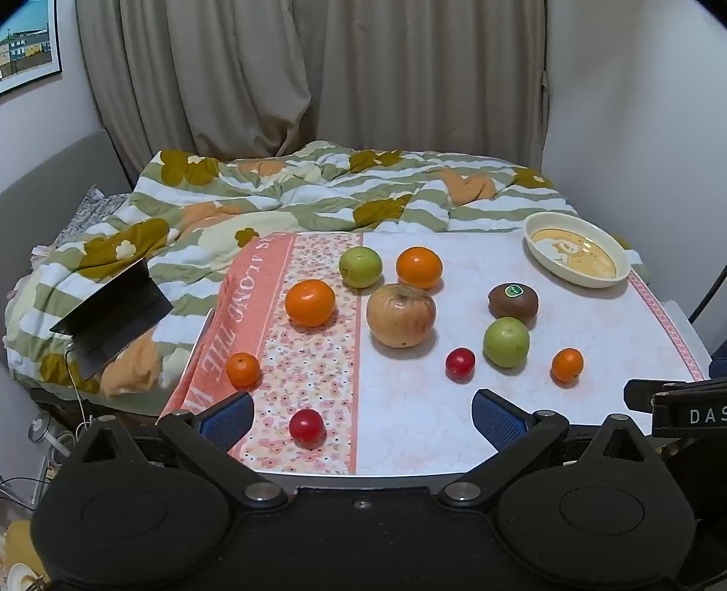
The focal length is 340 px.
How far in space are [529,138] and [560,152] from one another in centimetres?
21.7

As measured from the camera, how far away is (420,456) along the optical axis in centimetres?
27.7

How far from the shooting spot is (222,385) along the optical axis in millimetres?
326

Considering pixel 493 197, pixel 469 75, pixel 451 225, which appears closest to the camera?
pixel 451 225

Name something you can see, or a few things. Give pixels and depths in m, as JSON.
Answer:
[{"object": "rumpled striped quilt", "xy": [281, 196], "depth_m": 1.049}, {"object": "table", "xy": [454, 437], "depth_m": 0.290}, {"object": "empty cream dish", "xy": [575, 256], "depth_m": 0.480}, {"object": "open laptop", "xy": [113, 314], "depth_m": 0.706}, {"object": "kiwi", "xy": [513, 300], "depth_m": 0.367}, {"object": "big apple", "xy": [400, 315], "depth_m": 0.327}]

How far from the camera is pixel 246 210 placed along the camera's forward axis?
3.245 feet

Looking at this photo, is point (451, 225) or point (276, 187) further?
point (276, 187)

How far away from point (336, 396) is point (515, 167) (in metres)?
1.30

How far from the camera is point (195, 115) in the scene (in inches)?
46.48

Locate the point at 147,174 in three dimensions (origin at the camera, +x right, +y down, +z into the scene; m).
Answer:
(-0.794, -0.523, 0.985)

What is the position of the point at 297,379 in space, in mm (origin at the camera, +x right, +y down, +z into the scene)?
(-68, 65, 344)

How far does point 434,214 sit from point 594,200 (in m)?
0.72

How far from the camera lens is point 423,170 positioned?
1.15 m

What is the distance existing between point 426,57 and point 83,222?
1.56 m

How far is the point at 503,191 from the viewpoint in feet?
3.45

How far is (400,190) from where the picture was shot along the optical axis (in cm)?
104.4

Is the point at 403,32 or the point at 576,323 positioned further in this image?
the point at 403,32

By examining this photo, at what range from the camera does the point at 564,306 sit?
406mm
